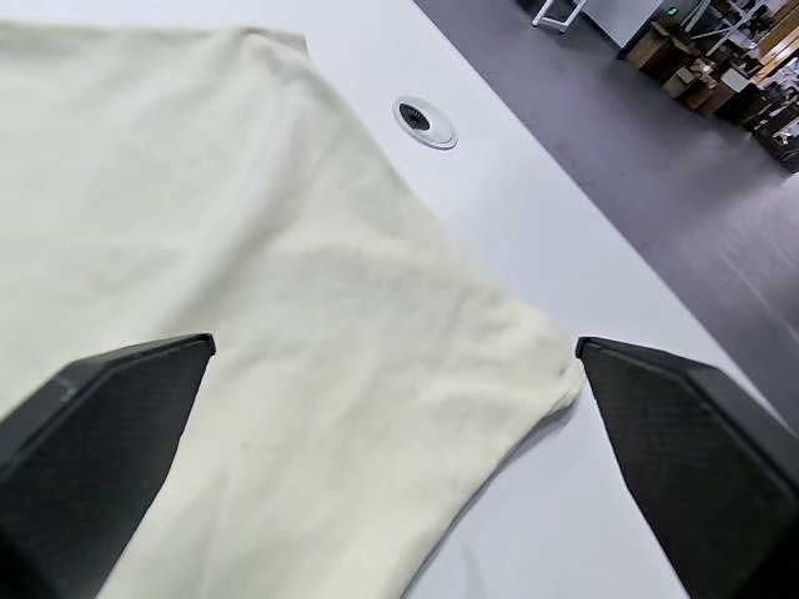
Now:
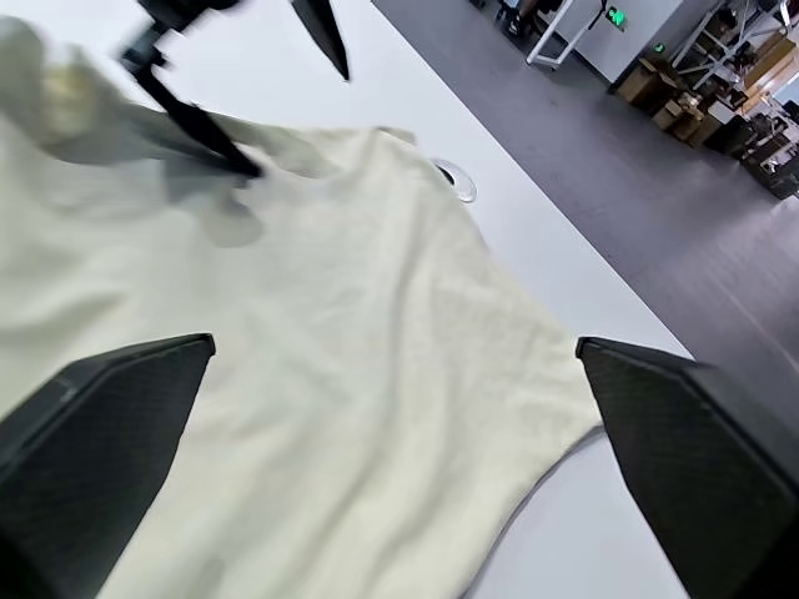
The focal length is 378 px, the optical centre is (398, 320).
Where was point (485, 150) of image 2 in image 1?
[470, 93]
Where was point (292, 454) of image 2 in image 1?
hidden
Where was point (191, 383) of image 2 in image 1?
on the gripper
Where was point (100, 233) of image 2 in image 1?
out of view
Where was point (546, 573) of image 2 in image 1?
out of view
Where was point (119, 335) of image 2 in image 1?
out of view
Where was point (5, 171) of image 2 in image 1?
out of view
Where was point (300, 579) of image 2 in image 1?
out of view
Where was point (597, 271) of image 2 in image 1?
[597, 234]
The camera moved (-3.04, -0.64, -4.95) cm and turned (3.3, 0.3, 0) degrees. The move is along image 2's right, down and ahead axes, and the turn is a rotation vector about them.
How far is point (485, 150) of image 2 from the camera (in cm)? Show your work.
Same point in image 1: (470, 93)
Lens distortion: small
Corrected for the turn = (470, 93) rotated by (-3.3, -0.3, 0) degrees = (466, 122)
Shift in y = 122 − 150 = -28 px
Pixels from centre = 122 − 320 = -198 px
Depth = (focal length × move down − pixels from centre × move ahead) / shift = (378 × (-0.64) − (-198) × (-4.95)) / (-28) = (-241.92 − 980.1) / (-28) = -1222.02 / (-28) = 43.6 cm
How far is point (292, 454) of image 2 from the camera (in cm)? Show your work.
Same point in image 1: hidden, so can't triangulate
Depth ≈ 17.1 cm
